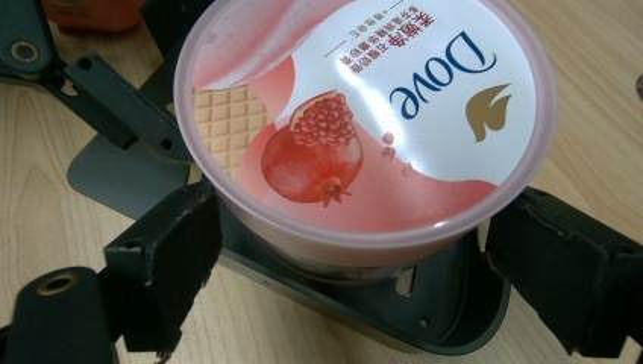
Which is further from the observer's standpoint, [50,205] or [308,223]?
[50,205]

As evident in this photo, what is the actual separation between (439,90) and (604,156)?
0.639ft

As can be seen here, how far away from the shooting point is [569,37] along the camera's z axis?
9.73 inches

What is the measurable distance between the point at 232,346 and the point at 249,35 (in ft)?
0.428

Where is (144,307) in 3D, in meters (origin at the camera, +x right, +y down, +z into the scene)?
(-0.032, 0.023, 0.060)

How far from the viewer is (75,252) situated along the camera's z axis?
0.164 m

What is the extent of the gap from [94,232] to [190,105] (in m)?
0.138

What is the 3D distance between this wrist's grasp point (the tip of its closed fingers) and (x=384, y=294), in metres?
0.067

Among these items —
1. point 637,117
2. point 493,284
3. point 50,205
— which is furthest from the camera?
point 637,117

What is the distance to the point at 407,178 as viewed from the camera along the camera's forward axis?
0.214 feet

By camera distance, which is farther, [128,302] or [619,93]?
[619,93]

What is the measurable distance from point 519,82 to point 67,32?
28.4 centimetres

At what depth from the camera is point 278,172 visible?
0.066 m

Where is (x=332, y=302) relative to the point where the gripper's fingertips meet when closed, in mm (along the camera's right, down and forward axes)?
(-4, 36, 10)

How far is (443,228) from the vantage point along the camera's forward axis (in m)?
0.061

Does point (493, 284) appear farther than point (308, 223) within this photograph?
Yes

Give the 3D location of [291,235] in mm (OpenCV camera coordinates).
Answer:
(-5, 10, 63)

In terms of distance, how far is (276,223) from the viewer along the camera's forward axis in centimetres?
6.2

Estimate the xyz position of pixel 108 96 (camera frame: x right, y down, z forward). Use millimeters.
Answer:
(-58, -24, 89)

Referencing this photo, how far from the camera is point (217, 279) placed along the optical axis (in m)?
0.158

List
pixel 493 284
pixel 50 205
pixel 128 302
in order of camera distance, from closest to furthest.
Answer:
pixel 128 302, pixel 493 284, pixel 50 205

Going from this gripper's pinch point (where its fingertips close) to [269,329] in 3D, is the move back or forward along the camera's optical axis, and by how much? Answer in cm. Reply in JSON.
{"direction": "forward", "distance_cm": 3.8}

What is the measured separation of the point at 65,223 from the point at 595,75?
345mm

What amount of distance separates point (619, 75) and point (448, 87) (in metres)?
0.248

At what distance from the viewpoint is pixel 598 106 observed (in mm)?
217

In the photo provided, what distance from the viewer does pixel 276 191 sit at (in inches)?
2.54

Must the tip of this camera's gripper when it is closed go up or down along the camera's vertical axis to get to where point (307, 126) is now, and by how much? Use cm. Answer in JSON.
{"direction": "up", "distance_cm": 2.0}
